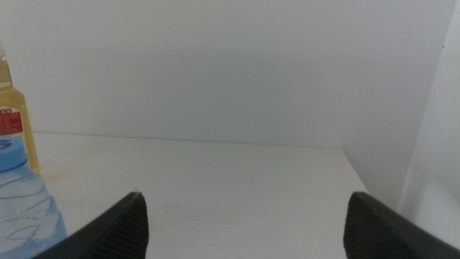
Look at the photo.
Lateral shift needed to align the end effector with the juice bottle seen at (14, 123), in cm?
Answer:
Left by 27.6 cm
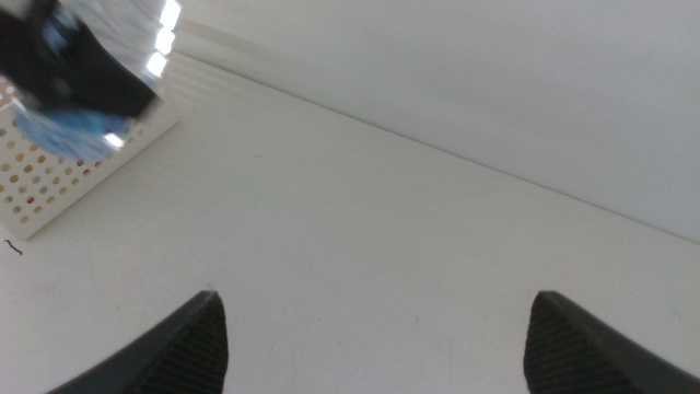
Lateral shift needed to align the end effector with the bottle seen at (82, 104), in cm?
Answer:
Left by 15.5 cm
